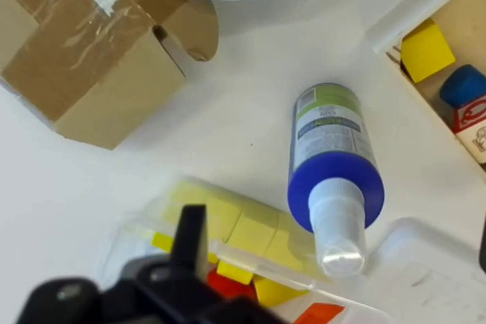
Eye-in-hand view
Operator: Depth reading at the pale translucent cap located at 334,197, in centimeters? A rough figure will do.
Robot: 25
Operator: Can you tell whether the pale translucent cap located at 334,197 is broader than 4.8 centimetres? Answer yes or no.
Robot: no
